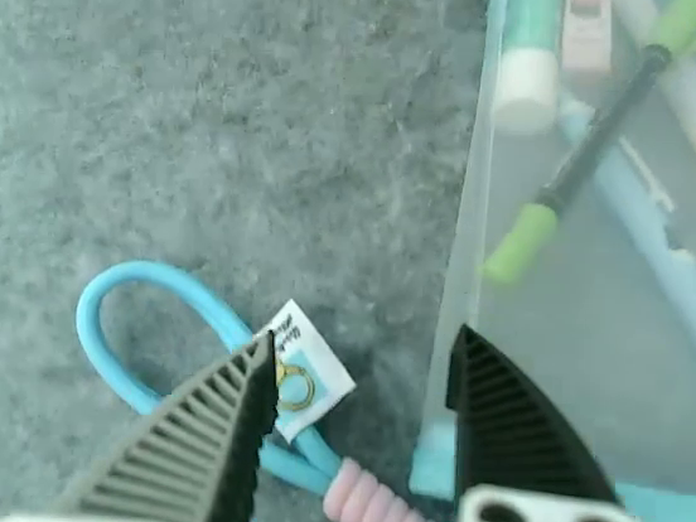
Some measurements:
- closer one? the point at (301,13) / the point at (445,323)
Reply in plain English.
- The point at (445,323) is closer.
- closer one? the point at (383,204) / the point at (97,77)
Reply in plain English.
- The point at (383,204) is closer.
- closer one? the point at (38,63) / the point at (37,284)
Reply in plain English.
- The point at (37,284) is closer.
- Depth reading at the point at (280,105), in inches? No need to be exact. Reply in plain English.
- Around 8 inches.
